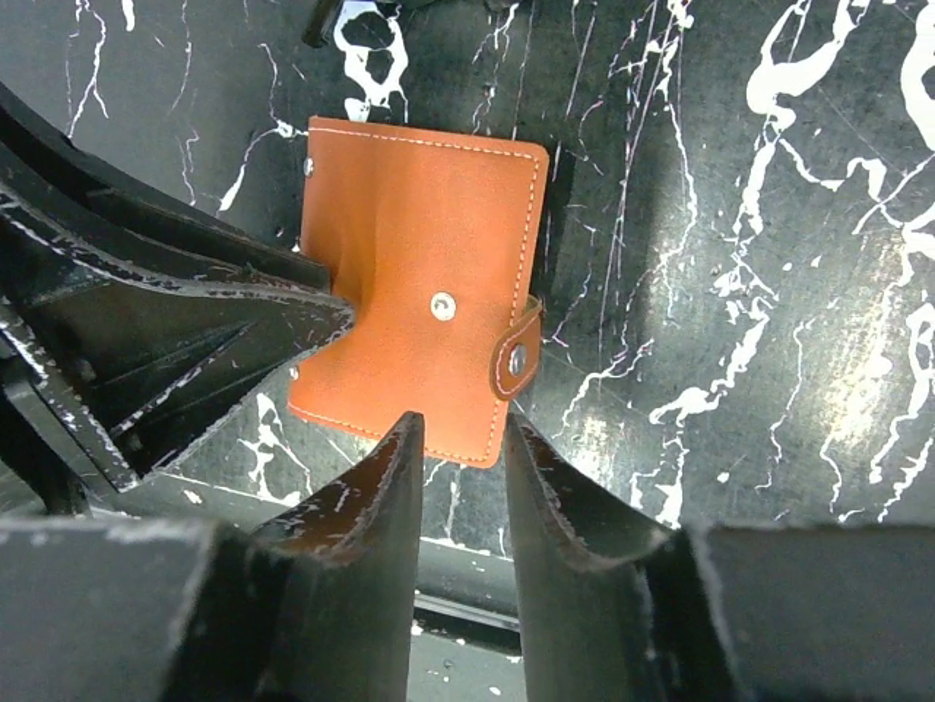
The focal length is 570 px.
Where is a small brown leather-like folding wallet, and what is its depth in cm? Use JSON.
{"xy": [420, 218], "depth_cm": 18.0}
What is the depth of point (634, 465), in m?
0.20
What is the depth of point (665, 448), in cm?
20.1
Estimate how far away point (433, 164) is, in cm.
17.4
